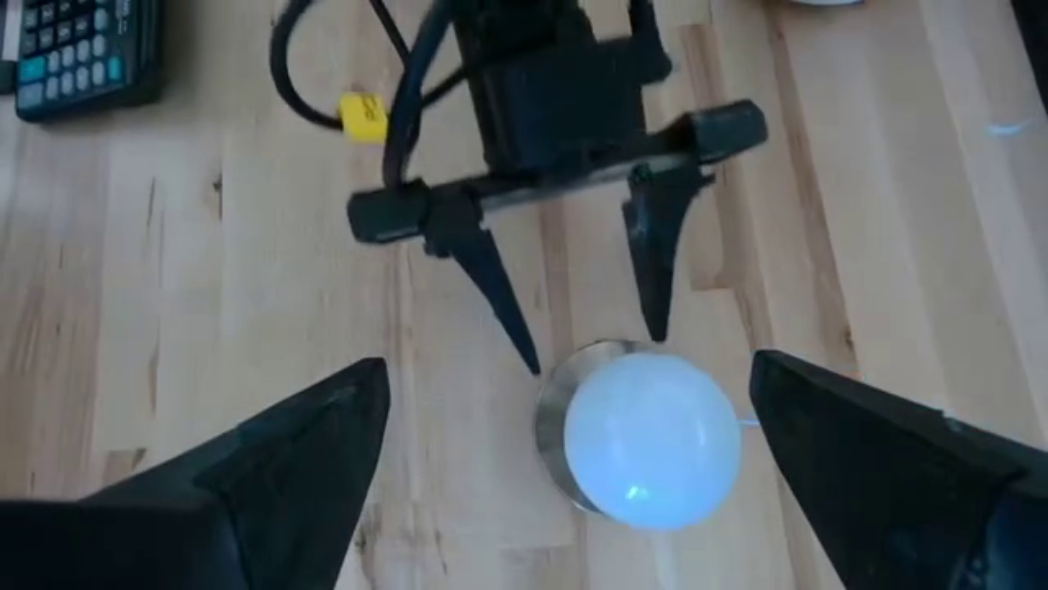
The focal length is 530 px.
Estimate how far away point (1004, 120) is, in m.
0.321
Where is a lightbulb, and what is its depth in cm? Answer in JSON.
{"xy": [652, 436], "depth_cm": 16.8}
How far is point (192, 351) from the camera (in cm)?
35.3
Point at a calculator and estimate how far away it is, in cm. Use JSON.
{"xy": [89, 56], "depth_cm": 37.6}
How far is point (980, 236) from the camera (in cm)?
31.1
